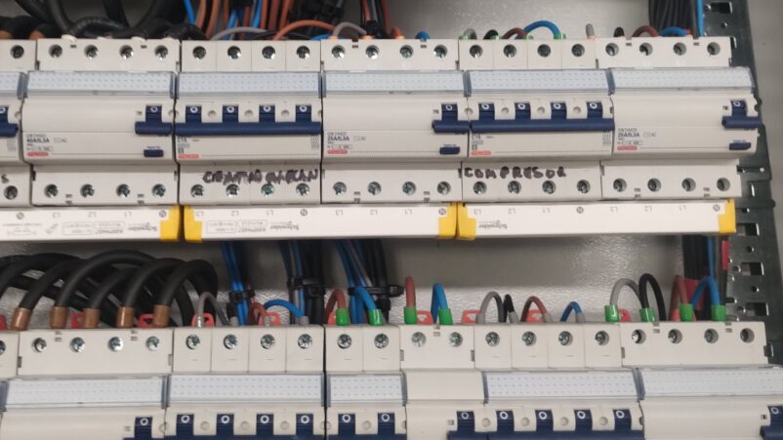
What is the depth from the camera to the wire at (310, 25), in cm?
44.7
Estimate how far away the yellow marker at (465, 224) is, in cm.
42.4
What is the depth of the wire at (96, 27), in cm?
44.5
